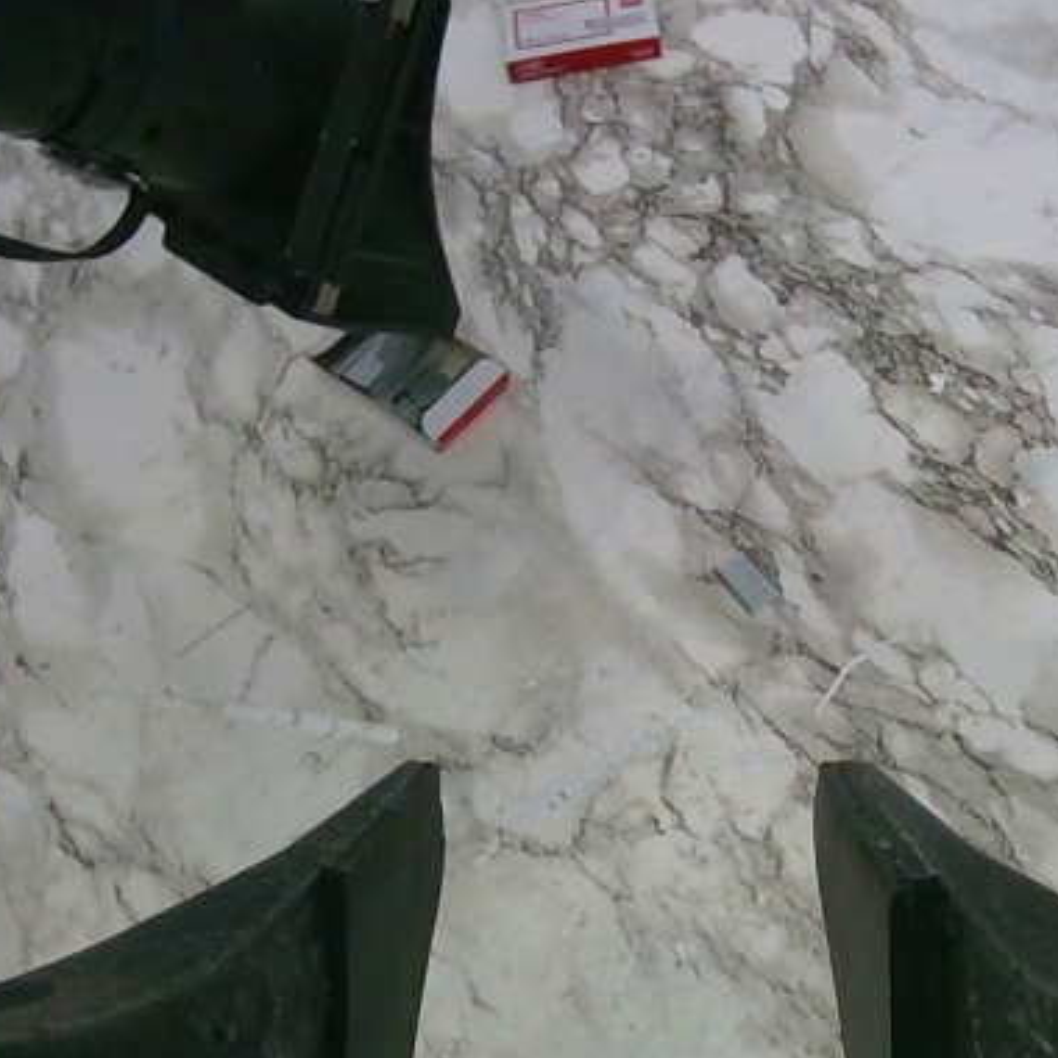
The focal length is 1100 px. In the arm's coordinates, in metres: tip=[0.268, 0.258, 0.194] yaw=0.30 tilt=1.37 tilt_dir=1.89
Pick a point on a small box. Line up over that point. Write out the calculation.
Small box: pixel (597, 29)
Going straight down, the gripper lands at: (710, 1006)
Gap right in the image ≈ -0.037 m
Gap up in the image ≈ 0.409 m
Image right, in the arm's axes = (cos(yaw), sin(yaw)) = (cos(0.30), sin(0.30)) = (0.955, 0.296)
Image up, in the arm's axes = (-sin(yaw), cos(yaw)) = (-0.296, 0.955)
Move = gap right × image right + gap up × image up = -0.037 × (0.955, 0.296) + 0.409 × (-0.296, 0.955) = (-0.156, 0.380) m
Goal = tip + move = (0.268, 0.258) + (-0.156, 0.380) = (0.112, 0.638) m
Distance to move = √((-0.156)² + 0.380²) = 0.411 m
Already lined up (within 0.02 m)? 0.411 ≥ 0.02, so no
